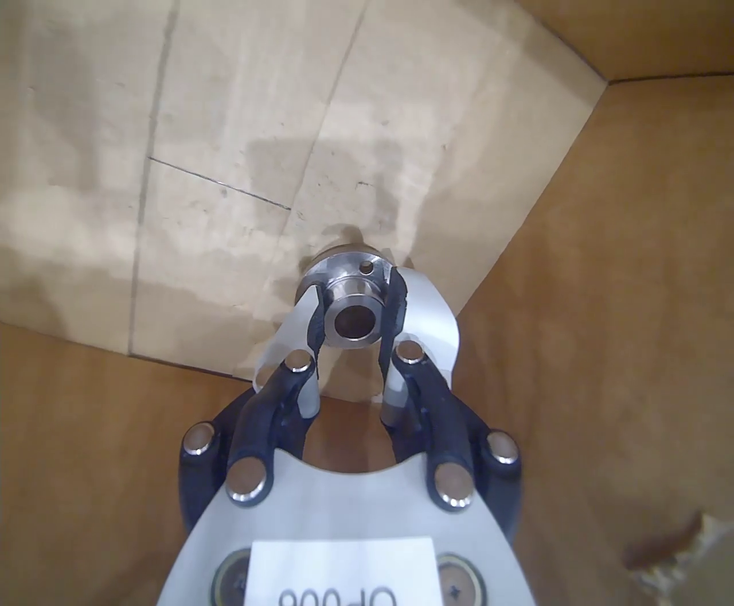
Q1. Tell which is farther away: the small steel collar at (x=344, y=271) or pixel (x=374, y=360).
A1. Seen from the camera, of the small steel collar at (x=344, y=271) and pixel (x=374, y=360) the further one is pixel (x=374, y=360).

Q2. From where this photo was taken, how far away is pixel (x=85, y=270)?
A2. Pixel (x=85, y=270) sits 12.5 centimeters from the camera.

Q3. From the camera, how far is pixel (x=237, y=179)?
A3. The camera is separated from pixel (x=237, y=179) by 11.1 centimeters.

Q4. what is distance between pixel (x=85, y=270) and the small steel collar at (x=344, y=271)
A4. Measured point to point, pixel (x=85, y=270) and the small steel collar at (x=344, y=271) are 12.3 centimeters apart.

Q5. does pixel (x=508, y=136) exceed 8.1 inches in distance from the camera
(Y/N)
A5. N

